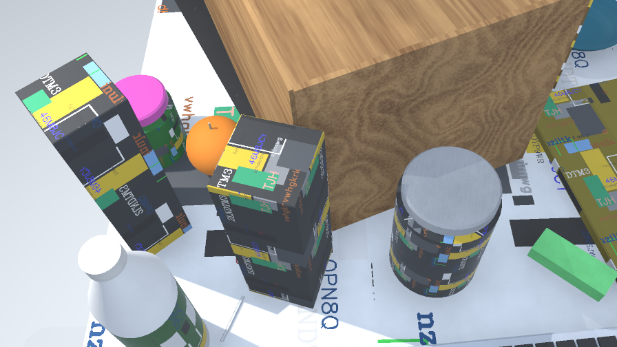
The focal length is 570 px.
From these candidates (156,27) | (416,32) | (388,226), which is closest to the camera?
(416,32)

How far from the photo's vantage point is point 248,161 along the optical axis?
1.402 feet

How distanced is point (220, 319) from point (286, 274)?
0.349 ft

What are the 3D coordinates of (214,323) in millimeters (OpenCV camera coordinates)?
(-95, 151, 574)

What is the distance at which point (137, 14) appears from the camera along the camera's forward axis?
2196mm

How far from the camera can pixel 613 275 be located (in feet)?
1.82

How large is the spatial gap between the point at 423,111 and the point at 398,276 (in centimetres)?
17.3

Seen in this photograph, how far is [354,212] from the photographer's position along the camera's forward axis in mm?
606

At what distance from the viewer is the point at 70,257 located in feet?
5.37

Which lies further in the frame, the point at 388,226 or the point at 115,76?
the point at 115,76

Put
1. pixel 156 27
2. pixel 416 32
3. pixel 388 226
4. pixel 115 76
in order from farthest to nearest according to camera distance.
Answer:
pixel 115 76 → pixel 156 27 → pixel 388 226 → pixel 416 32

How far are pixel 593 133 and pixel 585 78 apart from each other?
0.319ft

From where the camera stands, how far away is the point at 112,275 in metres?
0.39

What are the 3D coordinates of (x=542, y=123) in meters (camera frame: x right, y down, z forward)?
(0.274, -0.058, 0.668)

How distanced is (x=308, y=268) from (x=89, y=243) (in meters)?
0.19

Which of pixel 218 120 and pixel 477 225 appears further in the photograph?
pixel 218 120

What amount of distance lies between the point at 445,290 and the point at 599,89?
0.34m

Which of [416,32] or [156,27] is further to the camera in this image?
[156,27]

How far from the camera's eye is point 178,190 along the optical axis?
664 mm

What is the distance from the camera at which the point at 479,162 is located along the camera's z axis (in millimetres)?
484

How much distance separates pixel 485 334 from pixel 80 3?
2179 mm

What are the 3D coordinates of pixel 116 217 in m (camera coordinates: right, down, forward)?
(-0.181, 0.041, 0.536)

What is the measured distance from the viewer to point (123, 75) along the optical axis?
2021mm
